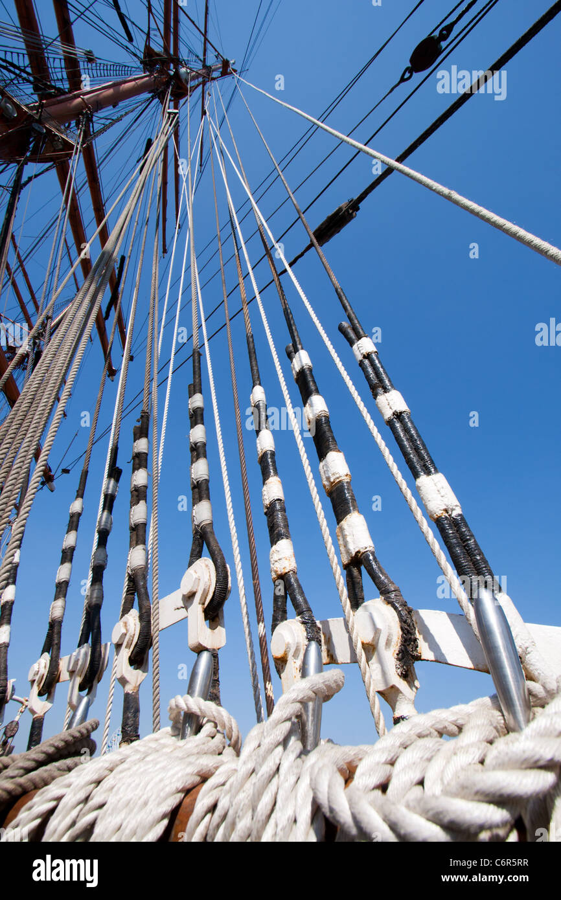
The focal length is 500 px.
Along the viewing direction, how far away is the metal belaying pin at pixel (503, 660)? Estimated at 22.7 inches.
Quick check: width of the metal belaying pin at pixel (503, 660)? Close to 1.4 inches.
